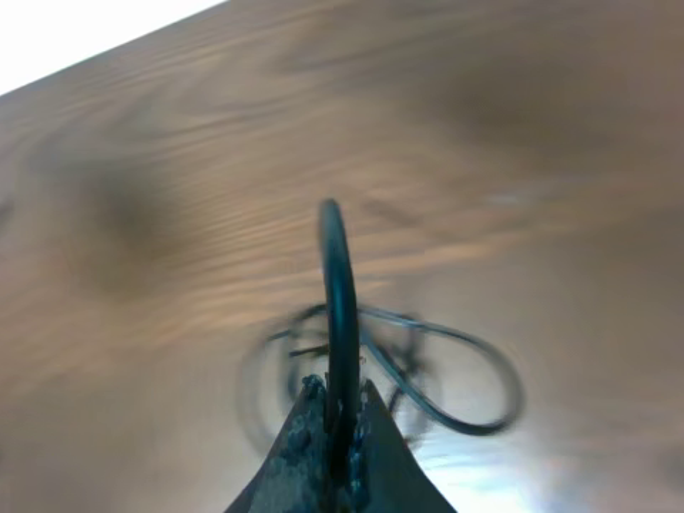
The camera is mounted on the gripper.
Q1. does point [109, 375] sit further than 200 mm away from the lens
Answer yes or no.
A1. yes

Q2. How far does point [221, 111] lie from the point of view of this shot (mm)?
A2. Its depth is about 484 mm.

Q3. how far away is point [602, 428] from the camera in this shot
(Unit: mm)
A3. It's roughly 372 mm from the lens.

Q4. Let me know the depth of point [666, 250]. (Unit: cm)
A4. I'd estimate 38.0 cm.

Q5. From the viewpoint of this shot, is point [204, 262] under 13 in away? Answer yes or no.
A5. no

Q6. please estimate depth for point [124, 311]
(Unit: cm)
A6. Around 47.3 cm.

